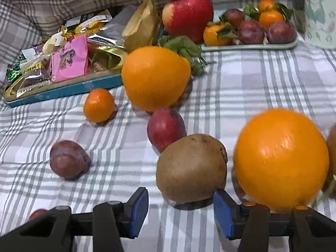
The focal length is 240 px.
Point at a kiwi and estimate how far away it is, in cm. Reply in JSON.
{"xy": [191, 168], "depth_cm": 15.4}
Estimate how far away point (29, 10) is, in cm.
39.9
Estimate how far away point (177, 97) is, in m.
0.25
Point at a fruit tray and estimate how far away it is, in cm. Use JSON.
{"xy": [250, 46], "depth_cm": 29.1}
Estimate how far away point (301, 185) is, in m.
0.13
